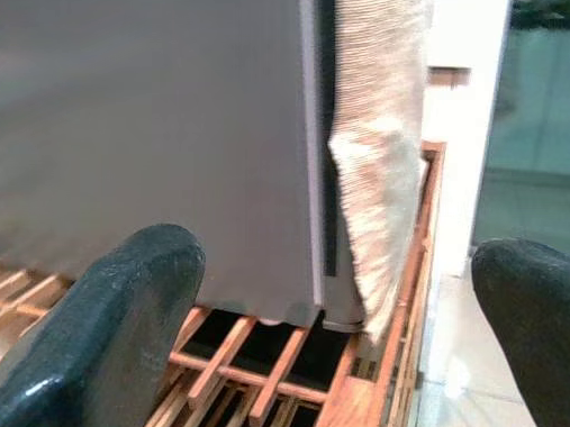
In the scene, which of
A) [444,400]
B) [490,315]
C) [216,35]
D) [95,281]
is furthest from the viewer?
[444,400]

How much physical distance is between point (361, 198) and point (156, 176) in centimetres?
14.5

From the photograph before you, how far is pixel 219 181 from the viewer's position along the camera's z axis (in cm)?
30.3

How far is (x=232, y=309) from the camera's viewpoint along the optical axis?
36.4 cm

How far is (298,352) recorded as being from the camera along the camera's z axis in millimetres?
343

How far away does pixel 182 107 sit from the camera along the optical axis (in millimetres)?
286

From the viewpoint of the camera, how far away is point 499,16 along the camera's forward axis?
1042 millimetres

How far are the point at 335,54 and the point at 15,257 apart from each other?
378mm

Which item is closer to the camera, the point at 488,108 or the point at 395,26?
the point at 395,26

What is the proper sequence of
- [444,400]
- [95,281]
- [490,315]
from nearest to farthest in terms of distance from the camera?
[95,281]
[490,315]
[444,400]

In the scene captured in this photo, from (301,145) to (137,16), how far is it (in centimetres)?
12.2

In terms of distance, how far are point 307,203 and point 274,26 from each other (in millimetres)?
103

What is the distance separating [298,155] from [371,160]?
0.042 m

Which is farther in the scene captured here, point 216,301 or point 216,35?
point 216,301

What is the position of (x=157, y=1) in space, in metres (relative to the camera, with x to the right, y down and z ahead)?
(-0.071, -0.119, 0.258)

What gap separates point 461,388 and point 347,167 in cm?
92.4

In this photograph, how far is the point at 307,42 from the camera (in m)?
0.235

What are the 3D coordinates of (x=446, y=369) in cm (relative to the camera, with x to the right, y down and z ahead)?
(37.6, 36.1, 105.5)

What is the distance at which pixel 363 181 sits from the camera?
0.870 ft

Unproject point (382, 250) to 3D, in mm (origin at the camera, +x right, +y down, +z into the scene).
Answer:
(64, 24, 297)

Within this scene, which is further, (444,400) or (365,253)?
(444,400)

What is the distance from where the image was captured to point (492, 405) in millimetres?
961

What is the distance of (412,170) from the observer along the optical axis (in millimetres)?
336
